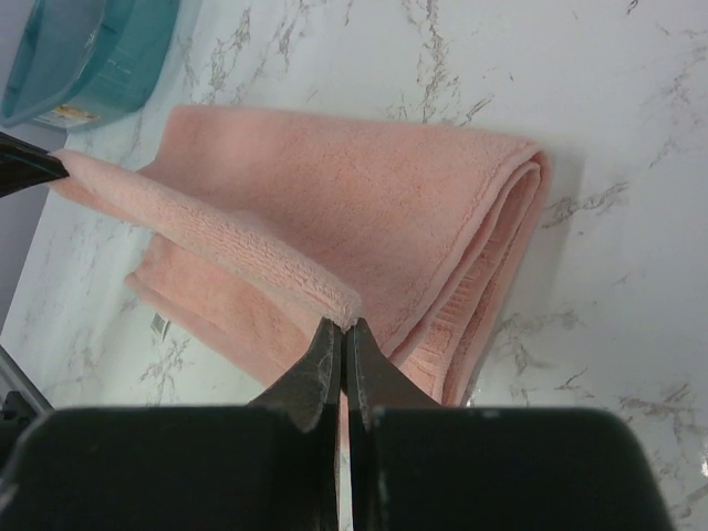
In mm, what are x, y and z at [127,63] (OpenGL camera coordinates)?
(-258, 234, -493)

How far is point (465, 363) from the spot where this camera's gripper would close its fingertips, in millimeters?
91

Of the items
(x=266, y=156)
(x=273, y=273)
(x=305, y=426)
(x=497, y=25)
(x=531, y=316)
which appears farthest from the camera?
(x=266, y=156)

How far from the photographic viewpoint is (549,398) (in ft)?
0.643

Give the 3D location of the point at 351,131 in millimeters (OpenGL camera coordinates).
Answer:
(0, 88, -282)

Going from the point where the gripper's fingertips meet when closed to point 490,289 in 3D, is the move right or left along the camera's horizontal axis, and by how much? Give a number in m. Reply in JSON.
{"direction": "right", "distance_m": 0.071}

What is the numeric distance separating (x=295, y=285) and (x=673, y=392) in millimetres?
155

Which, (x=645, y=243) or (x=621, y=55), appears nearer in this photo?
(x=645, y=243)

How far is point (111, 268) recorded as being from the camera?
0.496 meters

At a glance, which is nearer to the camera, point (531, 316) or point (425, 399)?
point (425, 399)

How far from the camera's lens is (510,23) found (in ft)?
0.829

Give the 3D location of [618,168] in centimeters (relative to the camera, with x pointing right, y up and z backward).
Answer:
(12.5, 4.6, -20.0)

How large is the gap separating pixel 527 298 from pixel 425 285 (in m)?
0.054

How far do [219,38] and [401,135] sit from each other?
322 millimetres

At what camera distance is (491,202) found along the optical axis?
0.199m

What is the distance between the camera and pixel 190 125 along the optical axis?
0.399 m

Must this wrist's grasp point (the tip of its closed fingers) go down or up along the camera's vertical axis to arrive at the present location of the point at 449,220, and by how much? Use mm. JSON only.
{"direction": "up", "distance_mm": 43}

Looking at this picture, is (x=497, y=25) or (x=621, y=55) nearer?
(x=621, y=55)

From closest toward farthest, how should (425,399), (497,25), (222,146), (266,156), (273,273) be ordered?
(425,399) → (273,273) → (497,25) → (266,156) → (222,146)

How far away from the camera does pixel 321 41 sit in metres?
0.358

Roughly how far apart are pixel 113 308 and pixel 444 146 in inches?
16.09

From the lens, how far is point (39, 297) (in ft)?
2.034

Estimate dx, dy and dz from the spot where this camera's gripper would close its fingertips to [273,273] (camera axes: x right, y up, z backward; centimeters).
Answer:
(-2.9, 1.8, -2.0)

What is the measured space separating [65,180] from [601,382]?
15.60 inches

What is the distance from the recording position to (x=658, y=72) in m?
0.199

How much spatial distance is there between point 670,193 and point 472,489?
0.207 meters

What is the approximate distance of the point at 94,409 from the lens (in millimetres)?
35
